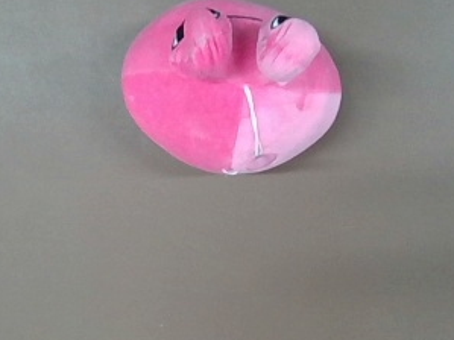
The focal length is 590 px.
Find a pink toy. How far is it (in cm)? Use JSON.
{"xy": [230, 91], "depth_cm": 45.4}
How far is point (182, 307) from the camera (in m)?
0.642
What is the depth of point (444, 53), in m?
0.573
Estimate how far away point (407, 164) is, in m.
0.598
